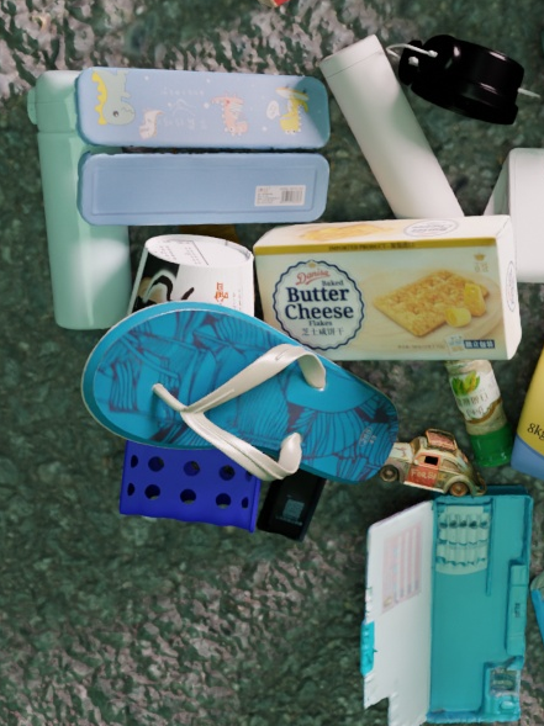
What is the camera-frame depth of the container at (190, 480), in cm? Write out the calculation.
Edges: (121, 476), (261, 494)
Actual size across the line of sight ≈ 12.0 cm
Apparent size = √((261 - 121)² + (494 - 476)²) = 141 px
Focal length ≈ 1130 px
Distance from the camera = focal length × actual size / apparent size = 1130 × 12.0 / 141 = 96.2 cm
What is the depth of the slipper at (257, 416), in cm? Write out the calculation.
Edges: (91, 351), (396, 433)
Actual size across the line of sight ≈ 24.5 cm
Apparent size = √((396 - 91)² + (433 - 351)²) = 316 px
Distance from the camera = focal length × actual size / apparent size = 1130 × 24.5 / 316 = 87.6 cm
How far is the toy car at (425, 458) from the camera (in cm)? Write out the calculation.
Edges: (380, 468), (485, 489)
Actual size across the line of sight ≈ 9.5 cm
Apparent size = √((485 - 380)² + (489 - 468)²) = 107 px
Distance from the camera = focal length × actual size / apparent size = 1130 × 9.5 / 107 = 100.3 cm
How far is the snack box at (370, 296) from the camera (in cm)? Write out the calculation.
Edges: (259, 296), (518, 286)
Actual size across the line of sight ≈ 21.2 cm
Apparent size = √((518 - 259)² + (296 - 286)²) = 259 px
Distance from the camera = focal length × actual size / apparent size = 1130 × 21.2 / 259 = 92.5 cm
